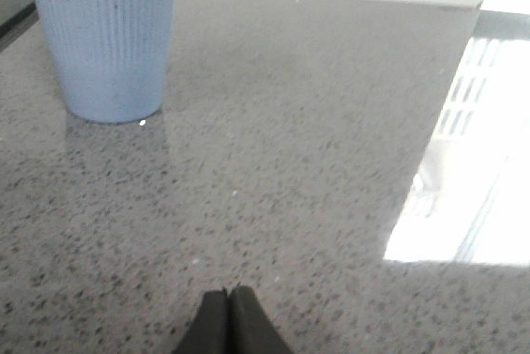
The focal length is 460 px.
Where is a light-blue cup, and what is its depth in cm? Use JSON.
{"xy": [108, 30], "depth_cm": 22.0}
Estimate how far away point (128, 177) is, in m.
0.219
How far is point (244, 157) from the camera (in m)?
0.243
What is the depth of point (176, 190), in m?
0.214
